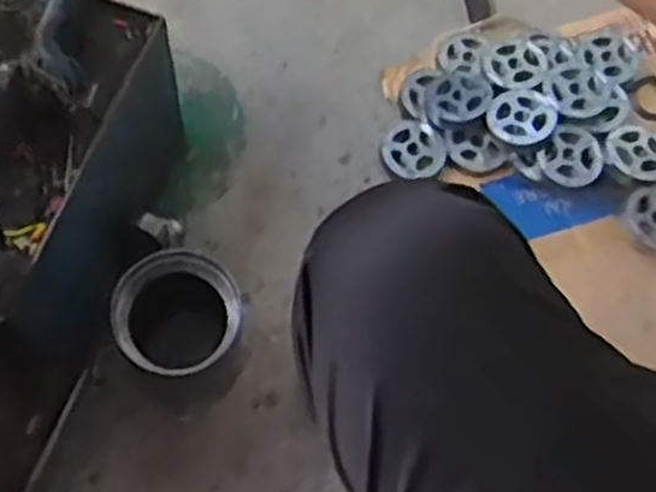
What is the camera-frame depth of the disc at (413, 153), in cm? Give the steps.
Edge pixels: (380, 149), (446, 149)
Actual size parallel to the image plane ≈ 8.0 cm
Size in pixels = 446 − 380 = 66 px
Focal length ≈ 900 px
Depth = focal length × actual size / size in pixels = 900 × 8.0 / 66 = 109.1 cm
